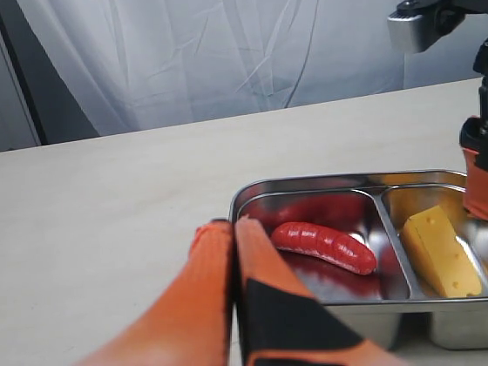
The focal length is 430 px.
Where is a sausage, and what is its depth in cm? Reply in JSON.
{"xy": [325, 247], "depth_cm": 38.3}
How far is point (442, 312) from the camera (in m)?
0.276
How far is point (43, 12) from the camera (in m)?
0.732
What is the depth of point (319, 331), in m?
0.067
